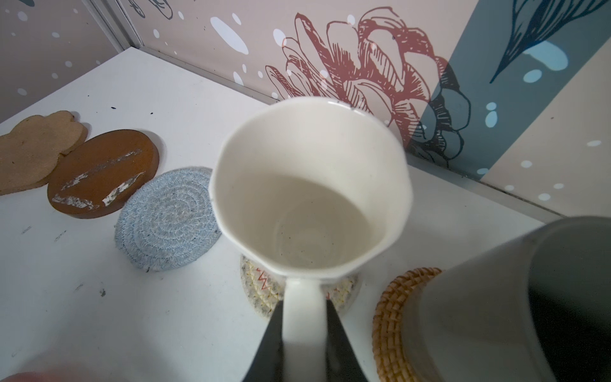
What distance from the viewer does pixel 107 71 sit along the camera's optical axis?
0.354 meters

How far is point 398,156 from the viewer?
96 millimetres

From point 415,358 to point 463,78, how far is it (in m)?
0.221

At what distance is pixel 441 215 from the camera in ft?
0.689

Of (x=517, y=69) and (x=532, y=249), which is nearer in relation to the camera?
(x=532, y=249)

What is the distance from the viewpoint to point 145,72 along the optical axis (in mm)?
348

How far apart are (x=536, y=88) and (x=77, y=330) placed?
41.9 centimetres

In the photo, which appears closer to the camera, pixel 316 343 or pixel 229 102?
pixel 316 343

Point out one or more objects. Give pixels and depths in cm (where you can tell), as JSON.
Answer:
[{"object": "white cup", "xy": [311, 198]}, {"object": "cream woven coaster", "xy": [257, 284], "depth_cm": 17.9}, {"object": "grey cup", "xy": [495, 281], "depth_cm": 7.9}, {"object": "rattan coaster", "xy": [387, 314], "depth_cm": 16.6}]

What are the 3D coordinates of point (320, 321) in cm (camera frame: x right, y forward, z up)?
(0.5, 7.3, -4.3)

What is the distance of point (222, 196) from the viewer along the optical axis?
9.0 centimetres

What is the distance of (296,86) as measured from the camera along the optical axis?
0.302 meters

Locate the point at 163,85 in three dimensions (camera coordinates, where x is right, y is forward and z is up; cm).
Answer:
(-21.8, 33.0, 14.8)

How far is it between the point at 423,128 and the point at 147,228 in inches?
12.19

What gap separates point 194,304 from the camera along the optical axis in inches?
7.05

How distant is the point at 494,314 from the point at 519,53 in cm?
19.8

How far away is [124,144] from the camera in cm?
25.6

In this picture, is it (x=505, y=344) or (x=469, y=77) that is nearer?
(x=505, y=344)
